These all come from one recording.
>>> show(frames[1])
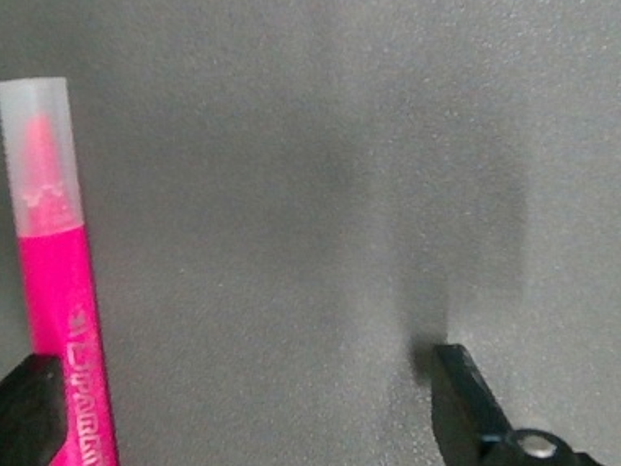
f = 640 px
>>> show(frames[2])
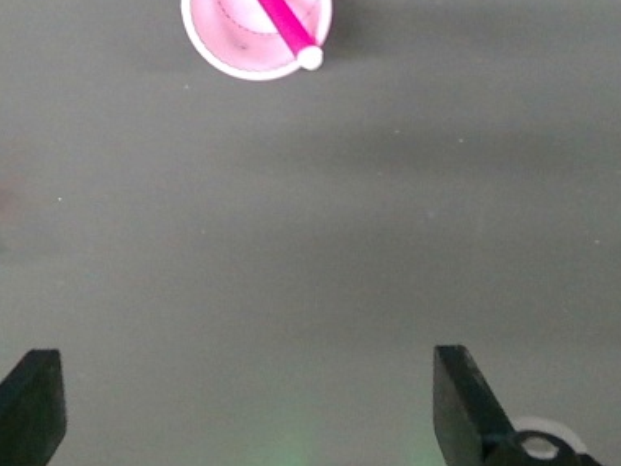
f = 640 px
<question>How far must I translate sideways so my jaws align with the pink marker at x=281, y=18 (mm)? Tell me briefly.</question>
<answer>Just about 4 mm right.</answer>
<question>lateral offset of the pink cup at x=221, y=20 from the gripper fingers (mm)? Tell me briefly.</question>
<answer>Looks like 41 mm left.</answer>
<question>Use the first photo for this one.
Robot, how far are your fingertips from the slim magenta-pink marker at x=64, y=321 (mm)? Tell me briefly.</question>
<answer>Approximately 51 mm.</answer>
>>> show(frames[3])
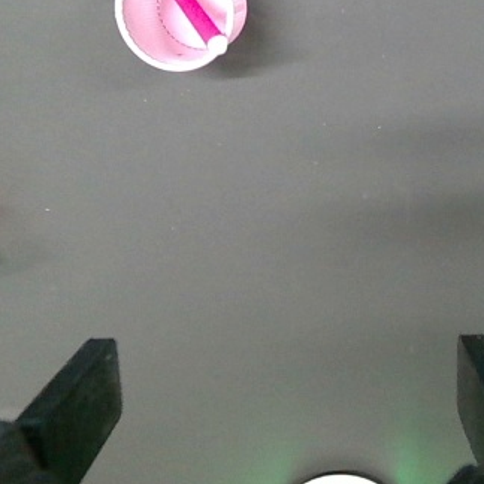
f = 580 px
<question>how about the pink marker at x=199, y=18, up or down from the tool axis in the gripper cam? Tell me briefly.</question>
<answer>Move up in the image.</answer>
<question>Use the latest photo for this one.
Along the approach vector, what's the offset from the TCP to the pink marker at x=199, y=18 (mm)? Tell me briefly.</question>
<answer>Approx. 327 mm.</answer>
